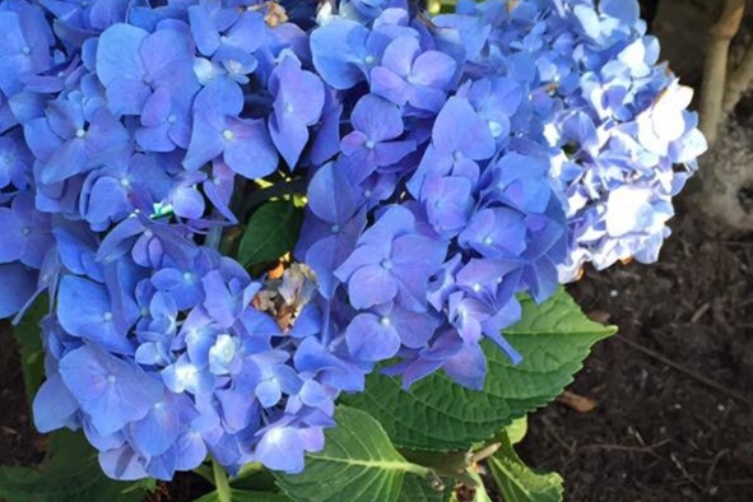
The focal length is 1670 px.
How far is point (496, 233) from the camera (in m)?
0.682
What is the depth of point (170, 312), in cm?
67.2
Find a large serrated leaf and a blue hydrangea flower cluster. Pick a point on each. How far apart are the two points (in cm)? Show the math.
Large serrated leaf: pixel (501, 391), depth ≈ 79.0 cm
Blue hydrangea flower cluster: pixel (251, 107), depth ≈ 69.6 cm
Gap across the image ≈ 17.3 cm
Depth gap = 79.0 - 69.6 = 9.4 cm
Distance = √(gap across the image² + depth gap²) = √(17.3² + 9.4²) = 19.7 cm
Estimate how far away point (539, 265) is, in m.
0.708
